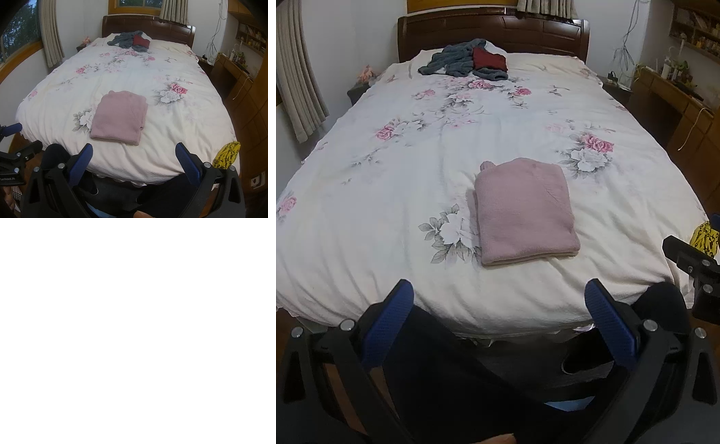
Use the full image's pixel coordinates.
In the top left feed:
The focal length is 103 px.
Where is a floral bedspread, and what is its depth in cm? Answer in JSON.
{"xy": [176, 127], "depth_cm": 44.6}
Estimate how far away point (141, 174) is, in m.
0.35
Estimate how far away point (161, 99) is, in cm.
57.4
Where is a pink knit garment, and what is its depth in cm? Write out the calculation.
Location: (119, 117)
Edge pixels: (95, 112), (145, 121)
Size in the image = √((145 − 95)² + (121 − 112)²) = 51 px
True size ≈ 24.8 cm
Depth = focal length × true size / size in the image = 103 × 24.8 / 51 = 50.1 cm
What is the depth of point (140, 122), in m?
0.47
